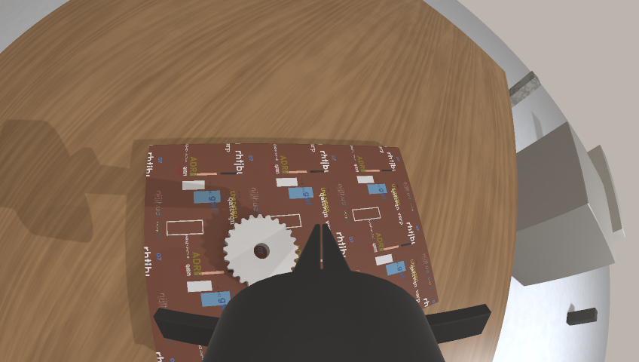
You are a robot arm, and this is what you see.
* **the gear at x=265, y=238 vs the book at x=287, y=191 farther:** The book.
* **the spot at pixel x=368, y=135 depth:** 10.1 inches.
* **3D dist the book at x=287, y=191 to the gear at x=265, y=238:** 1.6 inches.
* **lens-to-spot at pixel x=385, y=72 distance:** 12.4 inches.
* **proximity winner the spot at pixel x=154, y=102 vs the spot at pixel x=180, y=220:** The spot at pixel x=180, y=220.
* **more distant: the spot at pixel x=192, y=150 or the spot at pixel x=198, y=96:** The spot at pixel x=198, y=96.
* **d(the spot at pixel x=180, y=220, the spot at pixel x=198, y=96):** 4.5 inches.
